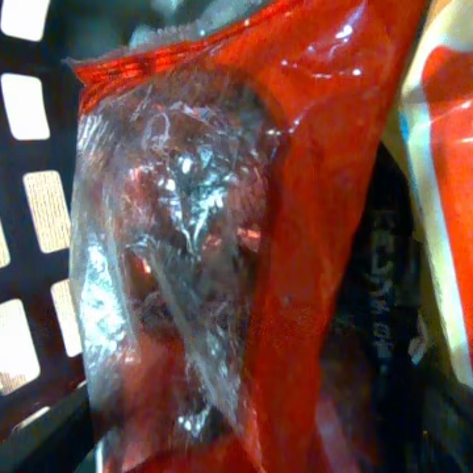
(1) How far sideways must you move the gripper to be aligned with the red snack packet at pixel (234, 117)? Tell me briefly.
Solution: 0.2 inches left or so.
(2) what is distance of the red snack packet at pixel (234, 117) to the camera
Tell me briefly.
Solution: 2.9 inches, roughly.
